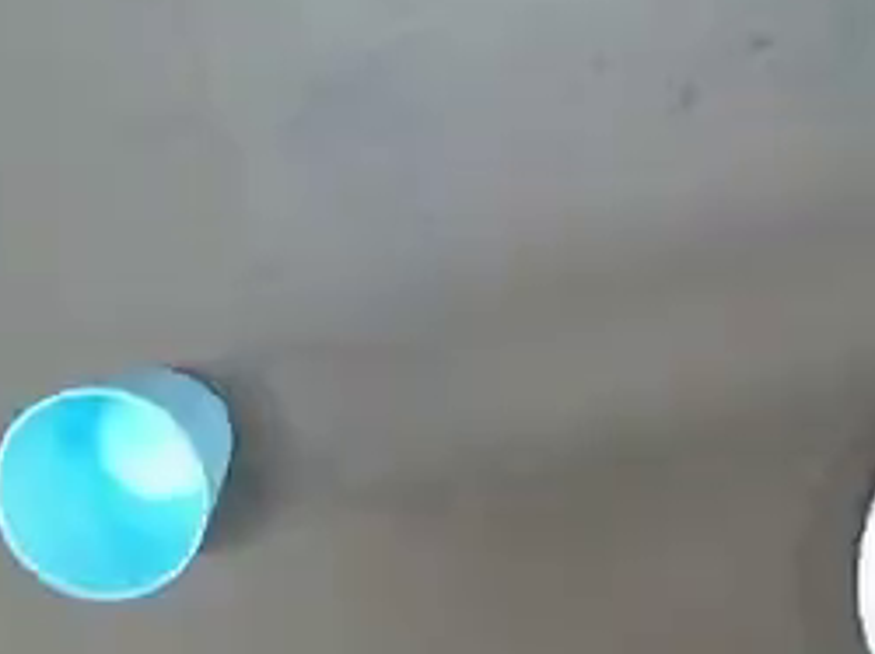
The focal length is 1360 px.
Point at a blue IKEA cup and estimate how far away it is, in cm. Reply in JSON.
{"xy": [106, 470], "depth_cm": 53.3}
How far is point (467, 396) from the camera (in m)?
0.547
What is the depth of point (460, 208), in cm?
53.3
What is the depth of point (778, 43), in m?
0.520
